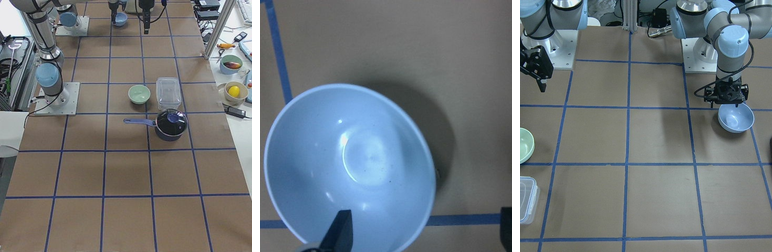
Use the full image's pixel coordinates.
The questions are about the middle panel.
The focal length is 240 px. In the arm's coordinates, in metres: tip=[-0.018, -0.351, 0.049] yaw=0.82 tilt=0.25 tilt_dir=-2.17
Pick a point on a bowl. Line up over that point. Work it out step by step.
Bowl: at (351, 167)
Where the gripper would land: (435, 182)
Offset right in the picture ~ -0.078 m
Offset up in the picture ~ 0.010 m
Picture right, in the arm's axes = (cos(yaw), sin(yaw)) = (cos(0.82), sin(0.82)) = (0.682, 0.731)
Picture up, in the arm's axes = (-sin(yaw), cos(yaw)) = (-0.731, 0.682)
Move = offset right * picture right + offset up * picture up = -0.078 * (0.682, 0.731) + 0.010 * (-0.731, 0.682) = (-0.061, -0.050) m
Target = tip + move = (-0.018, -0.351) + (-0.061, -0.050) = (-0.079, -0.401) m
Distance to move = sqrt((-0.061)**2 + (-0.050)**2) = 0.079 m
Lined up before moving (within 0.02 m)? 0.079 >= 0.02, so no
